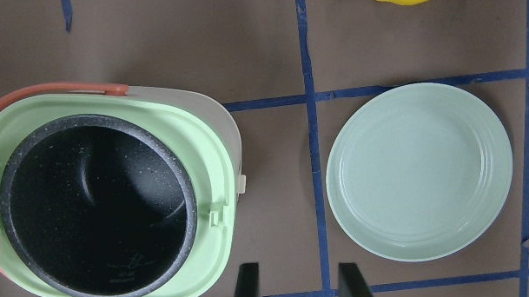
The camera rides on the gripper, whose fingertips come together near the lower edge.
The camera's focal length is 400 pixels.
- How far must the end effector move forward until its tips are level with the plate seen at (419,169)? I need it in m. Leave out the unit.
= 0.290
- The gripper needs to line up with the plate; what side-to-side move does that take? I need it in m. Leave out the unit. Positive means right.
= 0.156
